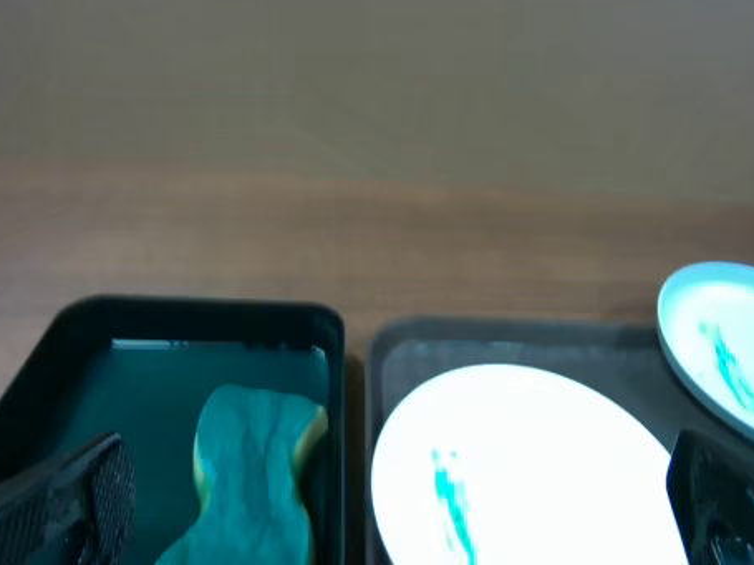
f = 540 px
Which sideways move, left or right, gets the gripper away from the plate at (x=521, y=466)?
left
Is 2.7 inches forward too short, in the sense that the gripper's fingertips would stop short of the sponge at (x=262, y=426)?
yes
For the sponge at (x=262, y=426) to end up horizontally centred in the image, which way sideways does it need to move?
right
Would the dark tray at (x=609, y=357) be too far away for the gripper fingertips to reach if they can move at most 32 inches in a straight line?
no
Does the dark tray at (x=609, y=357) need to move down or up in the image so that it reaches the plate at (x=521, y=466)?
down
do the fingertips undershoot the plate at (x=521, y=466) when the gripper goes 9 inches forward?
no
